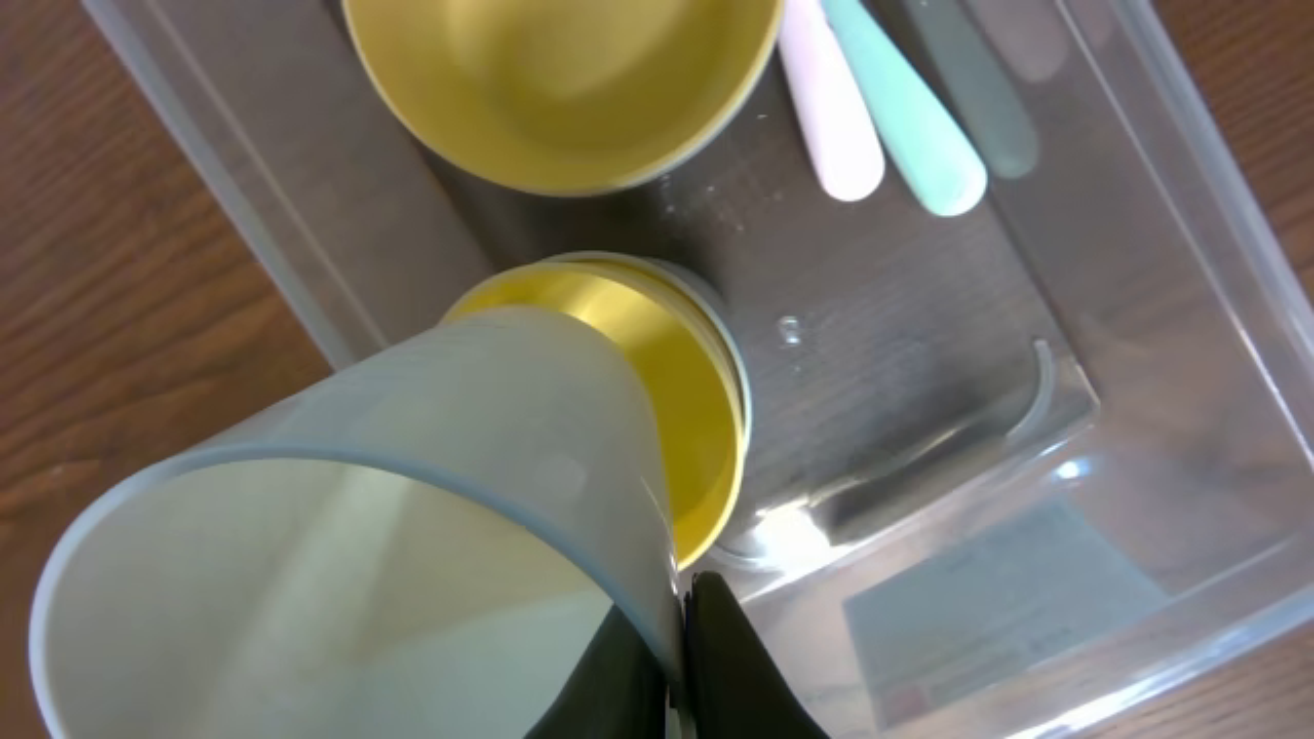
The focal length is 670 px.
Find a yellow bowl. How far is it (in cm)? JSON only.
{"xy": [567, 93], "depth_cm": 21.7}
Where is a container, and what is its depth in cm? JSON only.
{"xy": [1015, 547], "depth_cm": 21.1}
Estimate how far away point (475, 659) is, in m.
0.13
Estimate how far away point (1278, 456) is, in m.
0.16
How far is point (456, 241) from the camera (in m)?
0.25
